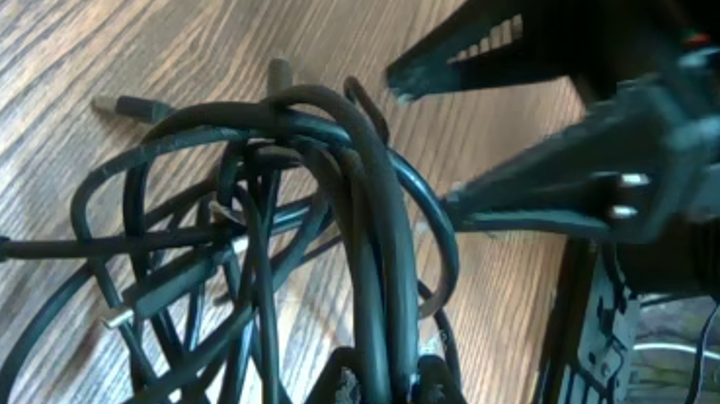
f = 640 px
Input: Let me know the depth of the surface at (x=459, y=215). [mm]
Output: 204 millimetres
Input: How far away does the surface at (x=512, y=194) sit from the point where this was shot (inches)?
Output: 7.7 inches
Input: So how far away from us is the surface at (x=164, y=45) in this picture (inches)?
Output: 10.2 inches
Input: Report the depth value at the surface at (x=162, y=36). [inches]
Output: 10.2 inches
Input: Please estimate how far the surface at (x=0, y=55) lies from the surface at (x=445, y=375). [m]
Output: 0.202 metres
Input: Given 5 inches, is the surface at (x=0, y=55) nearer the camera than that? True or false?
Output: False
